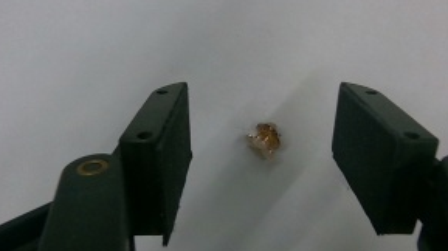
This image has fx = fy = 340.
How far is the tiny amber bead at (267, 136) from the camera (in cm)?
12.9
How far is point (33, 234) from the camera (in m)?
0.069
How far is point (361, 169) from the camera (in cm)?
9.1
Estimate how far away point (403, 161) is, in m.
0.075
